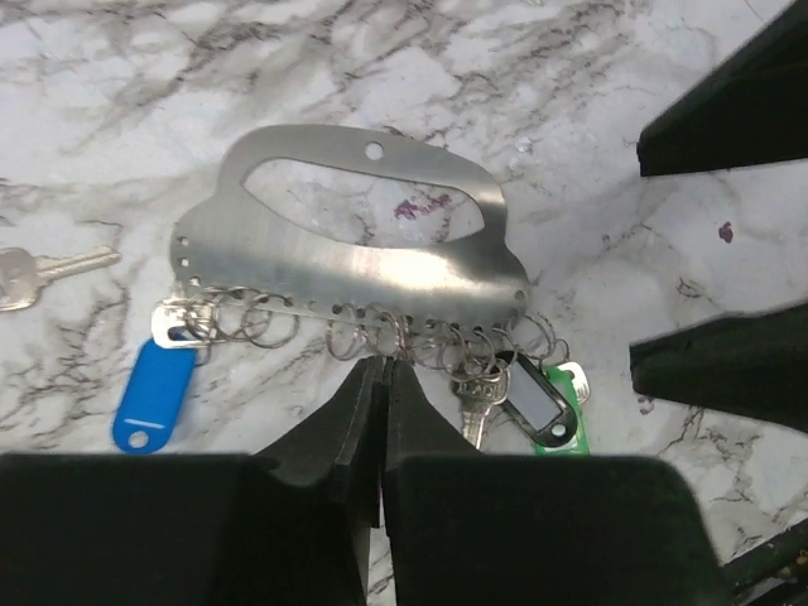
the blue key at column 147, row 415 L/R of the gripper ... left
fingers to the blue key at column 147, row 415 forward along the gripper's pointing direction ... 0.8 centimetres
